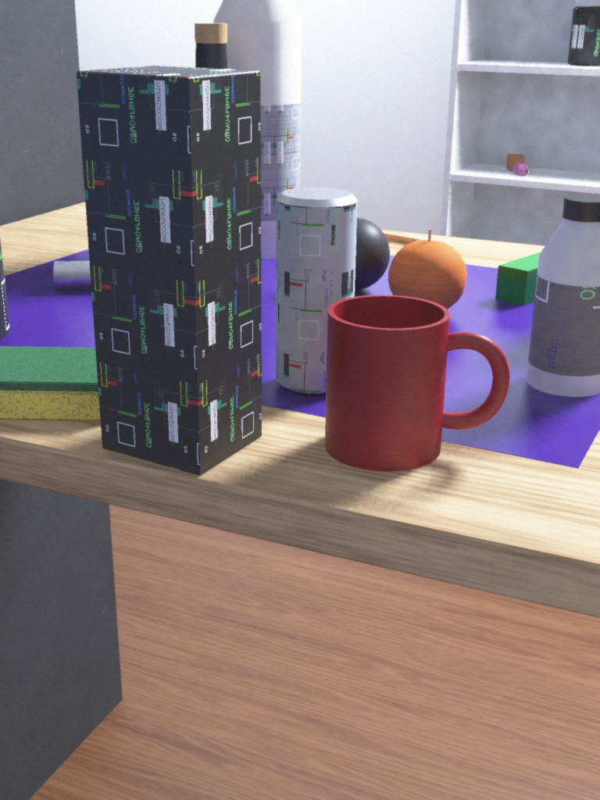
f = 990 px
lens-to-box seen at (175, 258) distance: 520 mm
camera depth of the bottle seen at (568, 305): 659 mm
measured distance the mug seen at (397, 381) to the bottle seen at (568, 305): 175 mm
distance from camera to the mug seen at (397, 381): 548 mm
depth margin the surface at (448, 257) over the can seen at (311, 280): 187 mm
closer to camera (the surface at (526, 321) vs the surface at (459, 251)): the surface at (526, 321)
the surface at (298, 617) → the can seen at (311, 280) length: 1336 mm
